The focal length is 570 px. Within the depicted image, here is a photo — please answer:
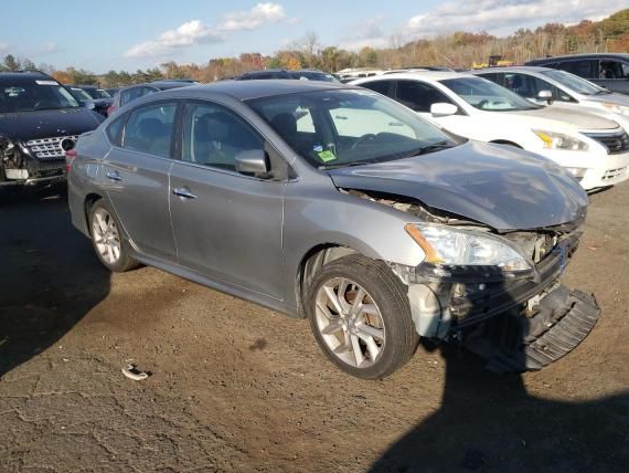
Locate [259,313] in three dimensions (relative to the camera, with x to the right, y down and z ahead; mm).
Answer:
(-432, 607, 4541)

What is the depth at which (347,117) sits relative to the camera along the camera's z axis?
4401 millimetres

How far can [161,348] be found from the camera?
4.09m

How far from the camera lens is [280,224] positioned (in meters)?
3.64

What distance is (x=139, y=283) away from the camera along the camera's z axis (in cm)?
531

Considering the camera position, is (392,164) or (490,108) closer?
(392,164)

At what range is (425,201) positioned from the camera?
318 cm

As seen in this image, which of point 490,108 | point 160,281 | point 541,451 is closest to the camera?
point 541,451

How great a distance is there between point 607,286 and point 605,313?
53 cm

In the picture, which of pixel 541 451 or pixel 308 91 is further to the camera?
pixel 308 91

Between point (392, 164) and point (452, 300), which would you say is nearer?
point (452, 300)

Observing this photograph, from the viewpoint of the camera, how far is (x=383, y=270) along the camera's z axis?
323cm

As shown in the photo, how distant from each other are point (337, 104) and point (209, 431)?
2.55 meters

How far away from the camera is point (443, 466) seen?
2.70 m

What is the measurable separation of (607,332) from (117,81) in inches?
2074

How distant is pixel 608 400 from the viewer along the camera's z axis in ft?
10.2

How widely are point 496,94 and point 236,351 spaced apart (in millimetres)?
5839

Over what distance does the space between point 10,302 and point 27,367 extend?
135 cm

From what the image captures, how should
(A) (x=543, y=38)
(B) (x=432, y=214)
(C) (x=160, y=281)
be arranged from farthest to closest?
1. (A) (x=543, y=38)
2. (C) (x=160, y=281)
3. (B) (x=432, y=214)

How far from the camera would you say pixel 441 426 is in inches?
118

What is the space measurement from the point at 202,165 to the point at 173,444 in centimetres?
200

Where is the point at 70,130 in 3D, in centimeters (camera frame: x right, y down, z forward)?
(-357, -154, 839)

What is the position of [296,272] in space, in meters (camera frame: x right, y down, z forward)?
(-0.12, 0.23, 3.65)
